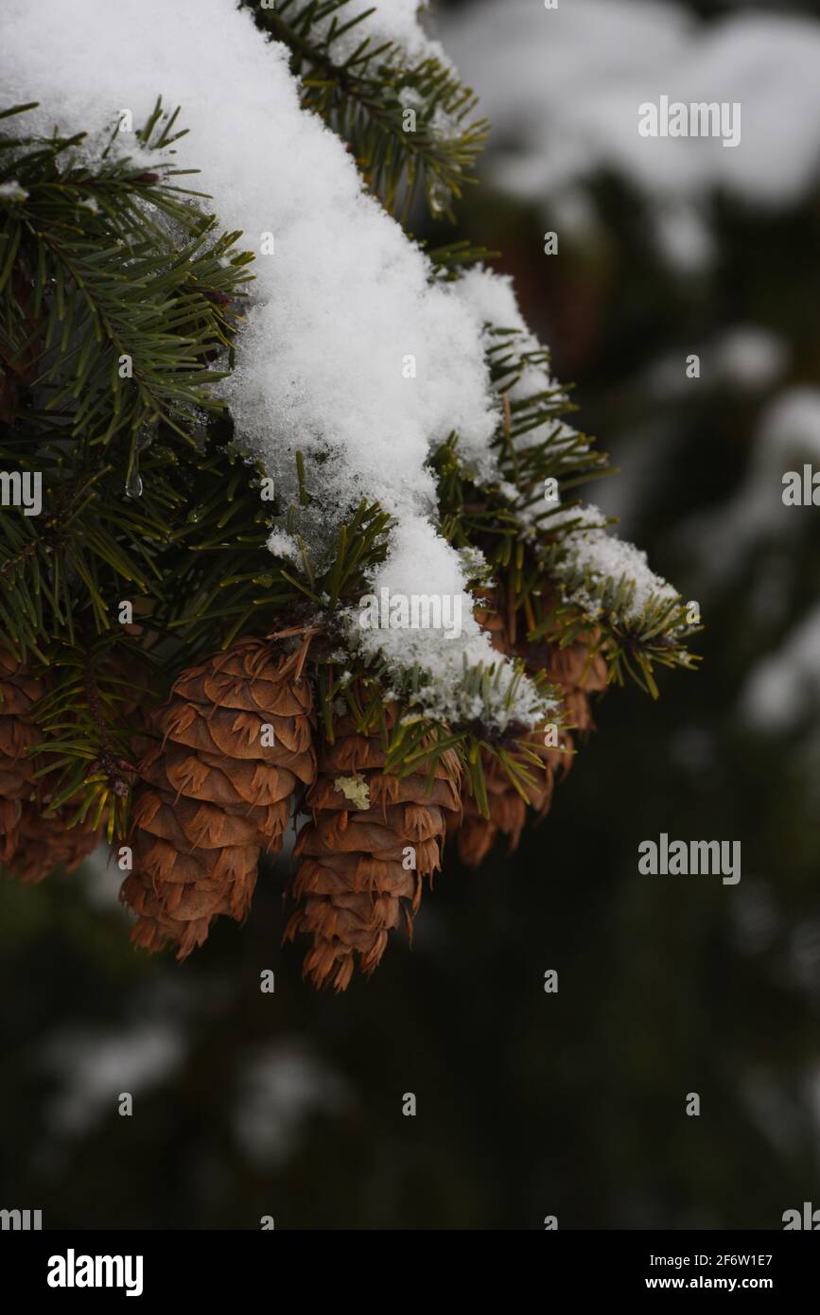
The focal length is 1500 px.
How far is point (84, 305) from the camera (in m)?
0.311
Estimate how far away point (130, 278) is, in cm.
30.8
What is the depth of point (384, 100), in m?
0.405
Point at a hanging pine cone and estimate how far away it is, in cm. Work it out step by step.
Position in the image: (216, 789)
Opposite edges: (152, 950), (270, 642)
Span in pixels = √((270 − 152)² + (950 − 642)²) = 330 px
Real span ≈ 7.0 cm
Depth = focal length × real span / span in pixels = 1500 × 7.0 / 330 = 31.8 cm
